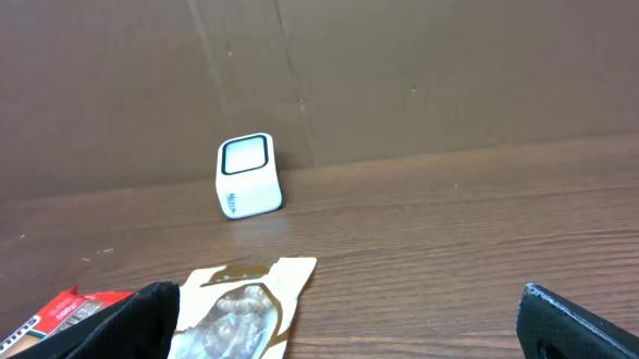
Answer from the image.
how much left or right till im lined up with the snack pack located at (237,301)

0.103 meters left or so.

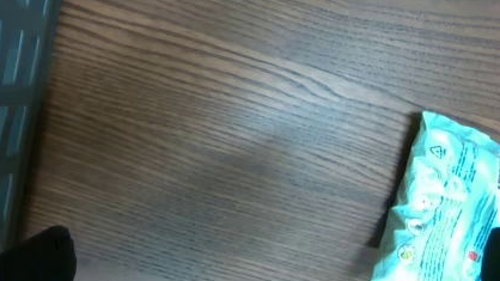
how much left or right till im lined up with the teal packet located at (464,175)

0.123 meters right or so.

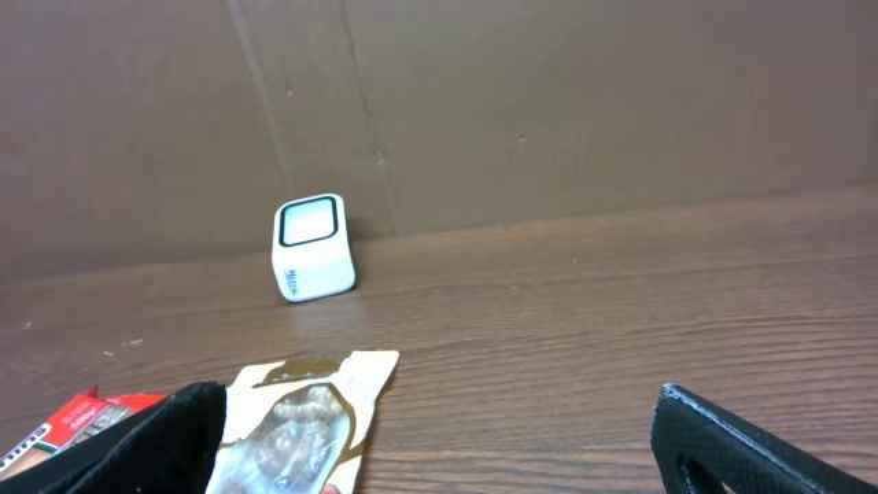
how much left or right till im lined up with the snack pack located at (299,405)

0.104 meters left or so.

